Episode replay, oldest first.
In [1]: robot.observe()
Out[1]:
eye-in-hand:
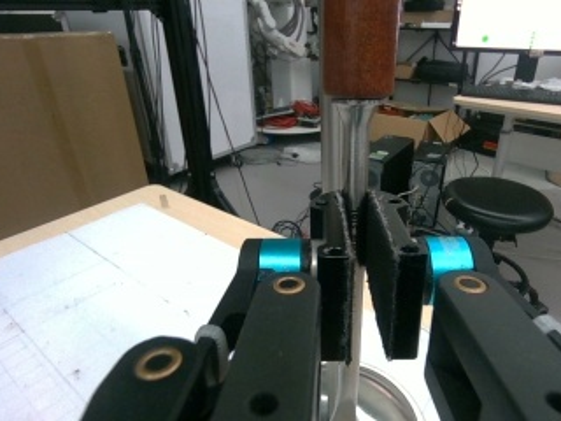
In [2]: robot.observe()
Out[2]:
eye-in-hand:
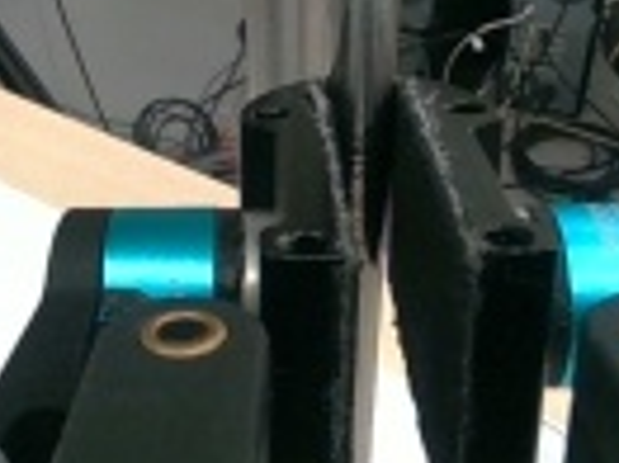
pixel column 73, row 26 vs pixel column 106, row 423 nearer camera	pixel column 106, row 423
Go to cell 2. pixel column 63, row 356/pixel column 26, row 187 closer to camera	pixel column 63, row 356
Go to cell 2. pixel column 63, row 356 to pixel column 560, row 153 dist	1.79m
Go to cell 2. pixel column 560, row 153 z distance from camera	1.81m
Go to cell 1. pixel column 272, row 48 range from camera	3.04m
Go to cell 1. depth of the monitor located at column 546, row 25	1.33m
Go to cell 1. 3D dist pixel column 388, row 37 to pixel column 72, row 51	2.12m
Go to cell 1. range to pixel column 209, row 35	2.48m
